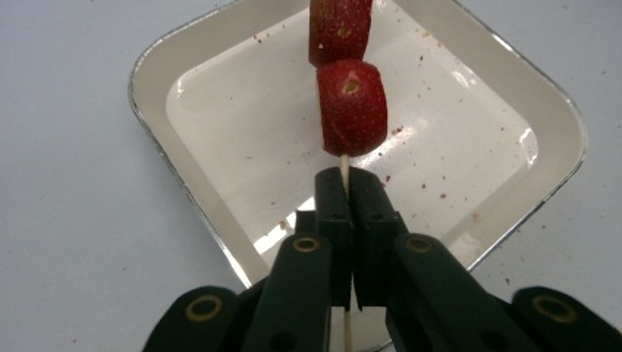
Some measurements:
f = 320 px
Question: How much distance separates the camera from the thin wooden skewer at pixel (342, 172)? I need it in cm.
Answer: Approximately 10.0 cm.

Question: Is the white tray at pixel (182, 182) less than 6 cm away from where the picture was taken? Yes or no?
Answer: No

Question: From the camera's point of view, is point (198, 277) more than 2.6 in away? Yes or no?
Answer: Yes

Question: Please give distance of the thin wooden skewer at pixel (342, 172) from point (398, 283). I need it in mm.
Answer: The distance is about 41 mm.

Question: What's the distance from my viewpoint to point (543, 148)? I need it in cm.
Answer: 14.1 cm.

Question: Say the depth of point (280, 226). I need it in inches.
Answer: 4.9 in from the camera.

